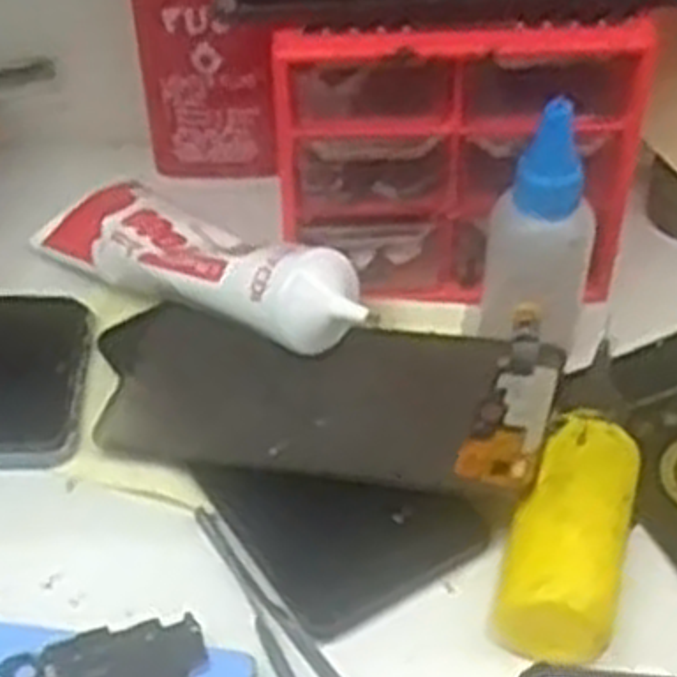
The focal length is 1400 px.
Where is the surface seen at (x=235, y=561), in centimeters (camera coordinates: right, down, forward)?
(-3.4, 7.3, 45.7)

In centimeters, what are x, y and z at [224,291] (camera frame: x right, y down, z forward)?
(-3.9, -1.6, 48.0)

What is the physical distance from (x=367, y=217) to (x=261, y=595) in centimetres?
15.2

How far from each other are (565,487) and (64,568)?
165mm

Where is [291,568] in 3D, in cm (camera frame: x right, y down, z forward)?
(-1.5, 7.5, 45.5)

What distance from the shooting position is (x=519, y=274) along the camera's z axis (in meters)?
0.48

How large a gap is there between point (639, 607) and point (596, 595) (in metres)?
0.03

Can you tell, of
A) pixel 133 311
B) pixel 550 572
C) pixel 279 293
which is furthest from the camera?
pixel 133 311

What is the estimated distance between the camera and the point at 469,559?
0.46 meters

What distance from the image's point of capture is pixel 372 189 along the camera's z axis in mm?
522

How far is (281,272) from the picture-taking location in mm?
471

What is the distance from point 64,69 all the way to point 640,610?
315 millimetres

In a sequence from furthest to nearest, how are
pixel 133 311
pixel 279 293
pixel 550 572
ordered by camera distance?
pixel 133 311
pixel 279 293
pixel 550 572

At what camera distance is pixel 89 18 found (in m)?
0.57

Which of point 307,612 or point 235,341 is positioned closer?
point 307,612

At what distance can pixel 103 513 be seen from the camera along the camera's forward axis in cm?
47.3

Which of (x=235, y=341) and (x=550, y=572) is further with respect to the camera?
(x=235, y=341)

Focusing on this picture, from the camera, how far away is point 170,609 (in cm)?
44.0

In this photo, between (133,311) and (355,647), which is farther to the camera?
(133,311)

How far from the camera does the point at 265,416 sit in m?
0.48

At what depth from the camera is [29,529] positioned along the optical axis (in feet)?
1.54

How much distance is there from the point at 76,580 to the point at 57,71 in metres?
0.23
